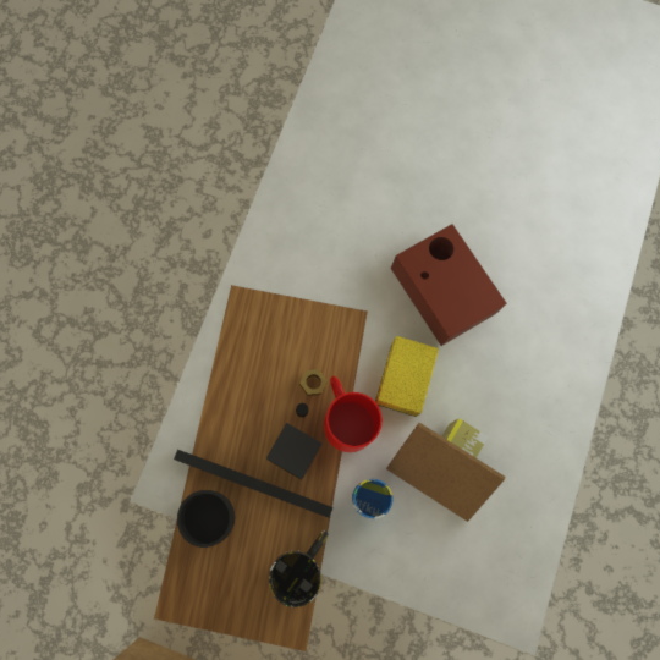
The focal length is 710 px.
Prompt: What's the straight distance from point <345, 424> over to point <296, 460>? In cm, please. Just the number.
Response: 10.6

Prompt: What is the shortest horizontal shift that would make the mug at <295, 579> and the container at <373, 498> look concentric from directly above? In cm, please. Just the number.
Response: 16.2

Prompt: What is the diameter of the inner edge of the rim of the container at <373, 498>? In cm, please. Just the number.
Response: 5.3

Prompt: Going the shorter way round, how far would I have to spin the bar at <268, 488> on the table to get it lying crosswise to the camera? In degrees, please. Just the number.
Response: 19

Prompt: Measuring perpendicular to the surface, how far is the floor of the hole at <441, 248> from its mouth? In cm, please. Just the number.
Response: 5.4

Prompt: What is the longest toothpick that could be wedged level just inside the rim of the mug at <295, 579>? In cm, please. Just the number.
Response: 7.1

